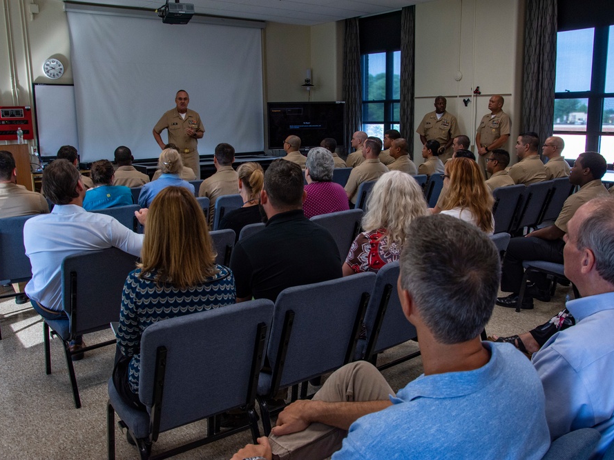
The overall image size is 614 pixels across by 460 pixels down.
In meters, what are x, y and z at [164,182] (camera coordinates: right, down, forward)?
(-1.20, -0.40, 4.57)

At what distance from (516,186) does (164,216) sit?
3672mm

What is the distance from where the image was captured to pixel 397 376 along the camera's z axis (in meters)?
3.16

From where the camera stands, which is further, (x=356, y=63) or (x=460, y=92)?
(x=356, y=63)

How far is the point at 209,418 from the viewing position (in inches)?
92.8

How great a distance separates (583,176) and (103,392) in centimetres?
377

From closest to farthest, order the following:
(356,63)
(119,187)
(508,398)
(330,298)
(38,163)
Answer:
(508,398)
(330,298)
(119,187)
(38,163)
(356,63)

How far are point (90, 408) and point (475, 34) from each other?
7.71 m

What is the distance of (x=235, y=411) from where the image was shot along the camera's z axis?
104 inches

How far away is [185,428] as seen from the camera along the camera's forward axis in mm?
2653

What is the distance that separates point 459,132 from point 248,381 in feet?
24.5

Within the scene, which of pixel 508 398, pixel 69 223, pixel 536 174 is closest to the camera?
pixel 508 398

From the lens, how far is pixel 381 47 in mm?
10039

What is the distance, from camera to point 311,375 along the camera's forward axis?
2.40m

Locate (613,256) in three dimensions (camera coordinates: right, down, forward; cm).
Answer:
(84, 7, 151)

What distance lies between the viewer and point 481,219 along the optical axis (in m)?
3.41

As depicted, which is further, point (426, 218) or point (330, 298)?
point (330, 298)

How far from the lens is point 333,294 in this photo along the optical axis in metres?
2.22

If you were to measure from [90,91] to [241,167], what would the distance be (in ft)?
19.1

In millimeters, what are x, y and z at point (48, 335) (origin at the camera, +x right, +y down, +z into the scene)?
(-1505, 614, 3167)

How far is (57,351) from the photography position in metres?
3.53

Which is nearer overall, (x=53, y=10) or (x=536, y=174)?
(x=536, y=174)

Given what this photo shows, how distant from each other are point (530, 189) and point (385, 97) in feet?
18.4
